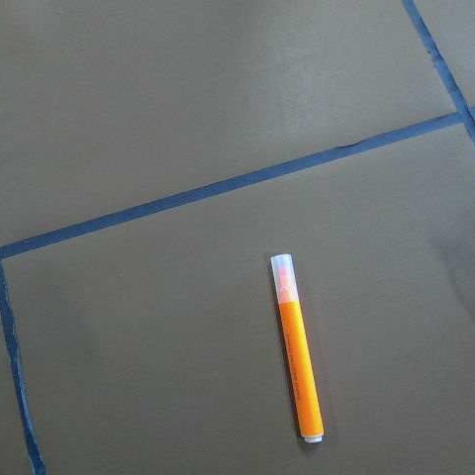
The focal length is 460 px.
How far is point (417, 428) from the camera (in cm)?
32.6
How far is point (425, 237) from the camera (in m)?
0.36
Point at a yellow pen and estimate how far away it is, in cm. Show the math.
Position in the image: (309, 415)
Edge pixels: (279, 255), (314, 442)
Apparent size = √((314 - 279)² + (442 - 255)²) = 190 px
Real size ≈ 13.5 cm
Distance from the camera = focal length × real size / apparent size = 460 × 13.5 / 190 = 32.7 cm
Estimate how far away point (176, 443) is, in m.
0.33
